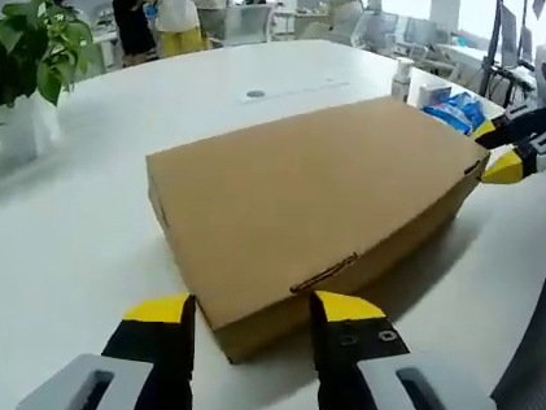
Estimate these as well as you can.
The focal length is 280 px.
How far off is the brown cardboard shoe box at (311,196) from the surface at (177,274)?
14.2 cm

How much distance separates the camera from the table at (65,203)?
28.8 cm

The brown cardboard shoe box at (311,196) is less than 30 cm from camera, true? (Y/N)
Y

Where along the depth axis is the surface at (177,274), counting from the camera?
22.9 cm

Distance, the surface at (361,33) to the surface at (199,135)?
315.3 cm

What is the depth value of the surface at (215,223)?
15.0 cm

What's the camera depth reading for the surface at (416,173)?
19.0 cm

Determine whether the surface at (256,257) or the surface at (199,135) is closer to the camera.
the surface at (256,257)

